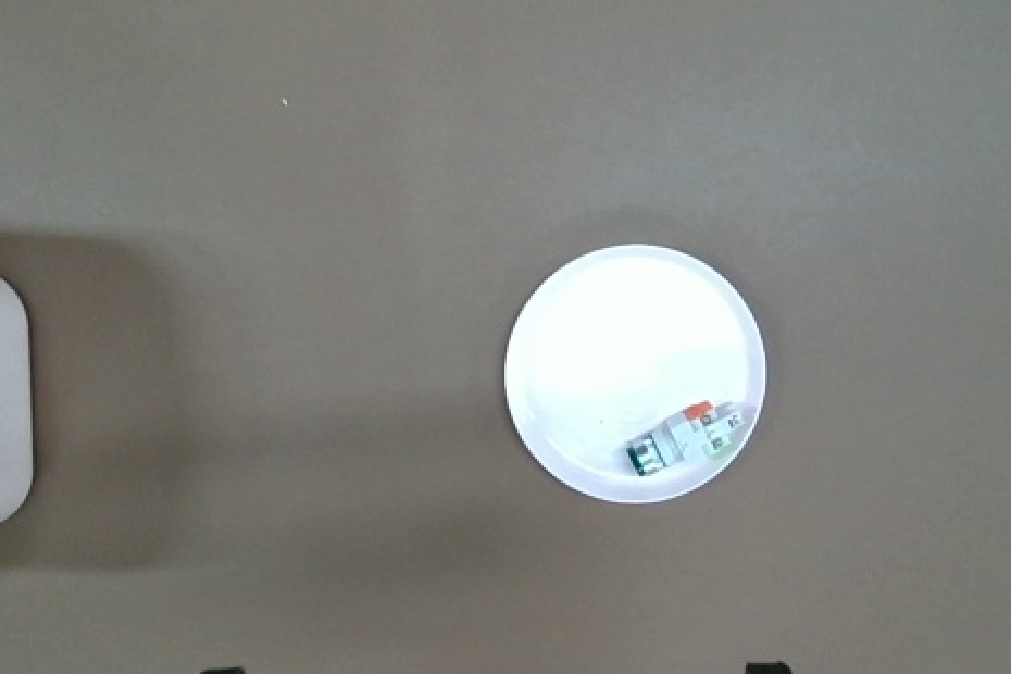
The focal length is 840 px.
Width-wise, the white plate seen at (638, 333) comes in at 0.185 m.
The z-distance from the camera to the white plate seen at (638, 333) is 0.606 m.
